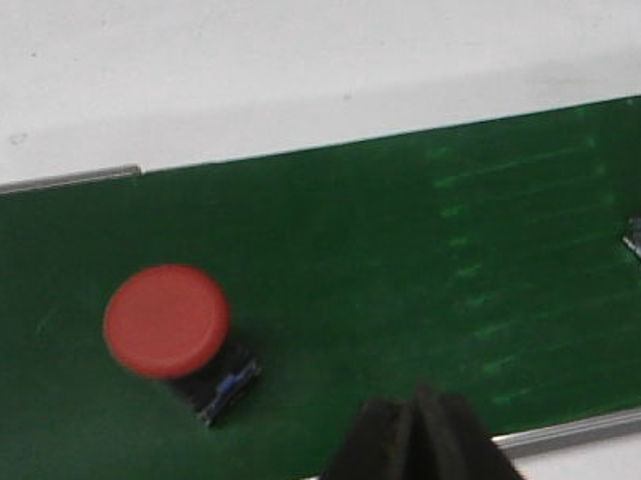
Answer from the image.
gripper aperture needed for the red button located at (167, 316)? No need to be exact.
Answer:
Looks like 4 centimetres.
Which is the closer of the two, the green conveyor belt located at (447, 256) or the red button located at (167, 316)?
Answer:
It's the red button.
